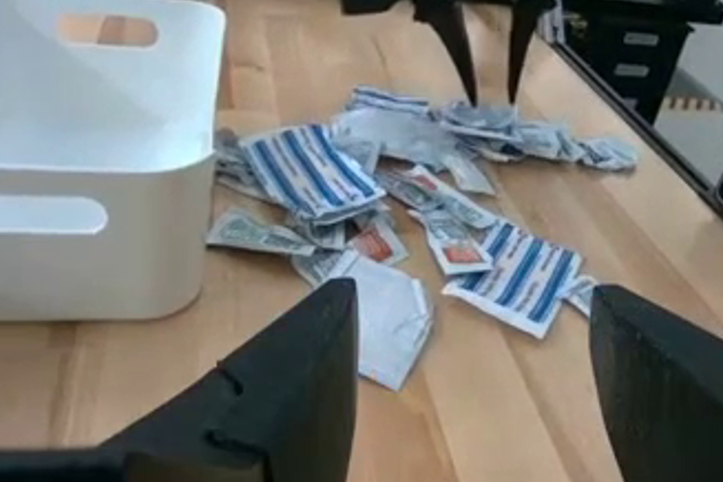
If I tell you to grab whichever is farther left in the image, which do you take, the blue-striped packet @ (315,180) or the white packet @ (458,250)? the blue-striped packet
From the viewpoint of someone standing in front of the camera but facing away from the lens, on which side, right or left, does the blue-striped packet @ (315,180) sit relative to the white packet @ (458,250)? left
